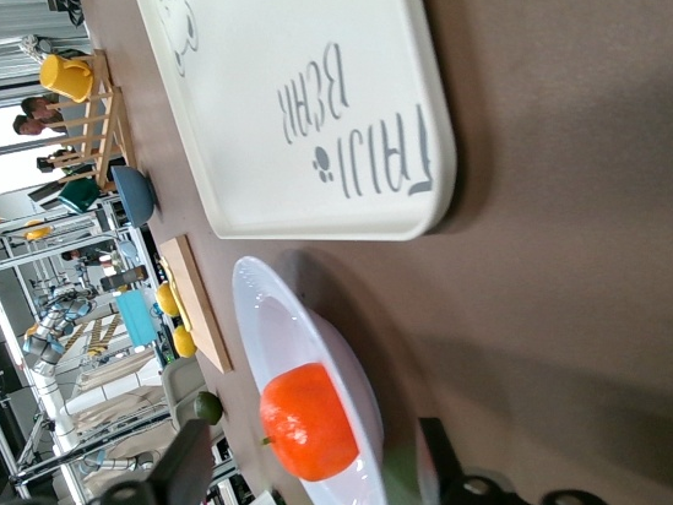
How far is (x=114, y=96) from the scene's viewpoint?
0.92 m

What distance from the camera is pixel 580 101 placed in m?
0.12

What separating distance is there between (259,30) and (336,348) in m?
0.18

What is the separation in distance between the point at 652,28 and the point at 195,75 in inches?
14.58

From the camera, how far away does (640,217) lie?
4.42 inches

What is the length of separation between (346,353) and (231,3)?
0.22 meters

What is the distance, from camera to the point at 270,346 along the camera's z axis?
386 mm

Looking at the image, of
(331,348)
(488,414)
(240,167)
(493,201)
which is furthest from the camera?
(240,167)

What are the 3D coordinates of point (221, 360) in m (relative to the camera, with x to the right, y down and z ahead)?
(-0.190, 0.179, 0.782)

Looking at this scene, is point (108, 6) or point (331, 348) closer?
point (331, 348)

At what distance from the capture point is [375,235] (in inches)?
7.88

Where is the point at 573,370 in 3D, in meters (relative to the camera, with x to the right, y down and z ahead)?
(0.074, 0.037, 0.145)

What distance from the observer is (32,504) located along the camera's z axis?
104 millimetres

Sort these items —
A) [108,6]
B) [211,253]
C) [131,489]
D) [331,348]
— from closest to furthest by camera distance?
1. [131,489]
2. [331,348]
3. [211,253]
4. [108,6]

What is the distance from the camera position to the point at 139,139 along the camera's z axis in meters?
0.91

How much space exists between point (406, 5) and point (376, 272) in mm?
125

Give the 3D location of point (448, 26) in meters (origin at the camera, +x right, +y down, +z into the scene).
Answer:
(0.035, -0.071, 0.148)

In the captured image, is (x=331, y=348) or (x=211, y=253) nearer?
(x=331, y=348)

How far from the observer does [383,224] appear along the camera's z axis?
0.675 feet

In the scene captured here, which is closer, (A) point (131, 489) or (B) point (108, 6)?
(A) point (131, 489)

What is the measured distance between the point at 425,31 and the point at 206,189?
0.36m

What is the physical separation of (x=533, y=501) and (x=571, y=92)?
154 mm

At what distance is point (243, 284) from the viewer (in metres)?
0.36
